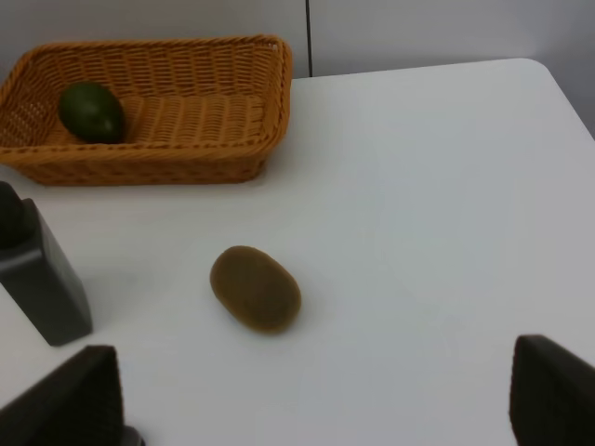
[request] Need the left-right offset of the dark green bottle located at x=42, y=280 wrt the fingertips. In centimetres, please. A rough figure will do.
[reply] 18 left
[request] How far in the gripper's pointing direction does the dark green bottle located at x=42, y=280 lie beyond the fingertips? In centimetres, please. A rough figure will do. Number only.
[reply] 24
